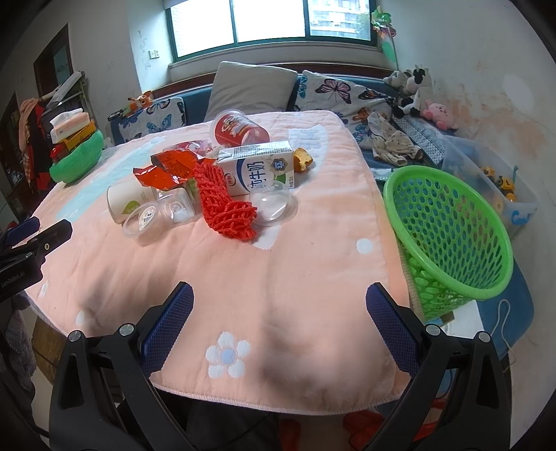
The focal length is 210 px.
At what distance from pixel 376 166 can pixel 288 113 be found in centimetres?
51.7

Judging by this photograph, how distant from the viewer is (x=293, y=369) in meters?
0.15

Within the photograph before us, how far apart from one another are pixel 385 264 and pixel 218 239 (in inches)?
7.89

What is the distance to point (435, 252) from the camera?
1.306 feet

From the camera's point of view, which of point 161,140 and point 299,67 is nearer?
point 161,140

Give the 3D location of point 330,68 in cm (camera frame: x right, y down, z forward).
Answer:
(38.3, -115.8, 126.3)

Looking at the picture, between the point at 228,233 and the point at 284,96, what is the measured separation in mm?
1154

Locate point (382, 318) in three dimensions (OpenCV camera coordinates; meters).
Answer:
(0.049, 0.046, 0.088)

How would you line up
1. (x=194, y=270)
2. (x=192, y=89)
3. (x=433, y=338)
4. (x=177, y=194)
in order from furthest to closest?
1. (x=192, y=89)
2. (x=177, y=194)
3. (x=194, y=270)
4. (x=433, y=338)

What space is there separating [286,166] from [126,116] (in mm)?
1653

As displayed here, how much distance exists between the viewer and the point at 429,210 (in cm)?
37.2

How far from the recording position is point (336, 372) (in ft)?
0.47

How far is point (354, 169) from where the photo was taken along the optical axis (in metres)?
0.34

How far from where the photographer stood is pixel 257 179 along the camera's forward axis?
30.3 cm

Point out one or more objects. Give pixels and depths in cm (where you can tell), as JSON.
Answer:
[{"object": "green basket", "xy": [448, 236], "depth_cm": 36.2}, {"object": "red foam net", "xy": [226, 205]}, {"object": "table", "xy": [313, 278], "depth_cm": 21.1}, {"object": "milk carton", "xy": [259, 172], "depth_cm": 29.5}]

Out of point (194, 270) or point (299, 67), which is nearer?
point (194, 270)

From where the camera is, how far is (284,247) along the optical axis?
0.24m

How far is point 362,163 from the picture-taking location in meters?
0.37
